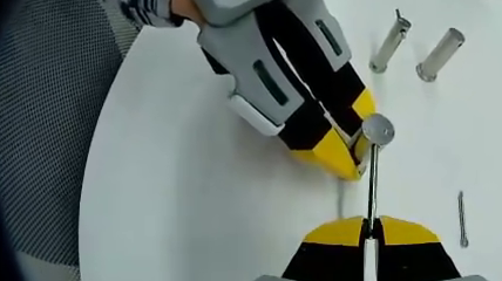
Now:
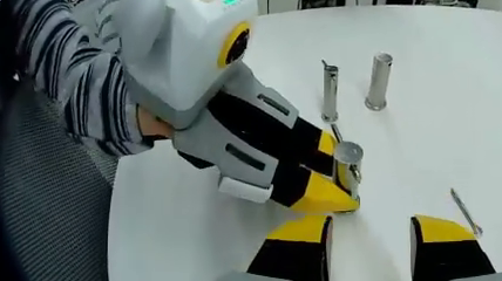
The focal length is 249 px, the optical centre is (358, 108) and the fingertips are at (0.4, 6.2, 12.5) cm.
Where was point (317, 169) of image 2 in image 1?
[340, 124]
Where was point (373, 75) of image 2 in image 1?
[438, 46]
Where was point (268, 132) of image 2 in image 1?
[308, 65]
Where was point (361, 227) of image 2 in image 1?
[350, 199]
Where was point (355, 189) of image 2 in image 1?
[366, 162]
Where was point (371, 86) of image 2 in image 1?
[430, 55]
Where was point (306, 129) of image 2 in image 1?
[350, 79]
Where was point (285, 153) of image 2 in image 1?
[315, 95]
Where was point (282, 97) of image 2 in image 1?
[340, 32]
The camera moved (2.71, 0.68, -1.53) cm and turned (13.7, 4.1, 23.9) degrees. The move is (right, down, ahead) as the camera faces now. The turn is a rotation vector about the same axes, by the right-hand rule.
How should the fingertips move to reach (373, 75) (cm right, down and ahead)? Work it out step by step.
Same point in image 1: (438, 46)
Lens distortion: too large to triangulate
Depth ≈ 26.8 cm
Right of the camera = (x - centre x) * depth / focal length = (373 - 358) * 26.8 / 249 = 1.6 cm
Down from the camera = (y - centre y) * depth / focal length = (75 - 108) * 26.8 / 249 = -3.6 cm
Offset = (right, down, depth) - fingertips = (1.6, -3.6, 26.8) - (0.4, 6.2, 12.5) = (1.2, -9.8, 14.3) cm
Between the fingers? no
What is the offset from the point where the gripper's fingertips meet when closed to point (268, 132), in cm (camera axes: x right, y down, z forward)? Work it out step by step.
Same point in image 1: (308, 65)
Lens distortion: too large to triangulate
Depth ≈ 16.8 cm
Right of the camera ≈ -6.4 cm
Down from the camera ≈ 1.7 cm
Offset = (right, down, depth) - fingertips = (-6.4, 1.7, 16.8) - (0.4, 6.2, 12.5) = (-6.8, -4.5, 4.3) cm
Between the fingers? no
